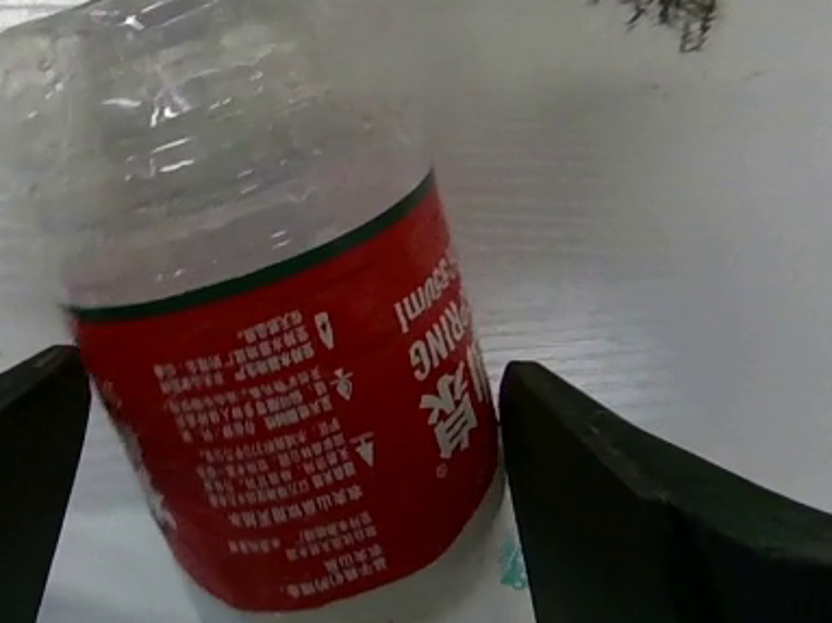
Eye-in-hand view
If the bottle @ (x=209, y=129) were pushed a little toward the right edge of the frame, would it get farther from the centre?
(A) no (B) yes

(A)

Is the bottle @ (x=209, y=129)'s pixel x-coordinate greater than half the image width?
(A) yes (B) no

(B)

